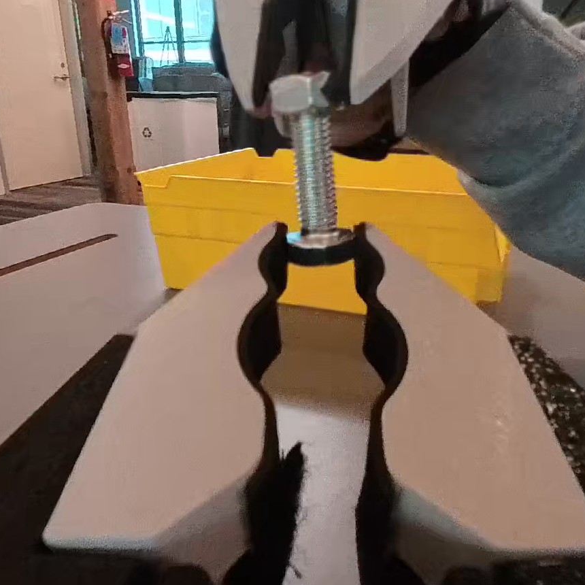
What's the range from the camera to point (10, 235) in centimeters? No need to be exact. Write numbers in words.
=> Sixty-seven centimetres.
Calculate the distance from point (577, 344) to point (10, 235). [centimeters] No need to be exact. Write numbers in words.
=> Sixty-two centimetres.
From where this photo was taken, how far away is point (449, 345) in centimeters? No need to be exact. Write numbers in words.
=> Nine centimetres.
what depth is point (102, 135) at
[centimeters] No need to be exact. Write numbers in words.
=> Three hundred seventy centimetres.
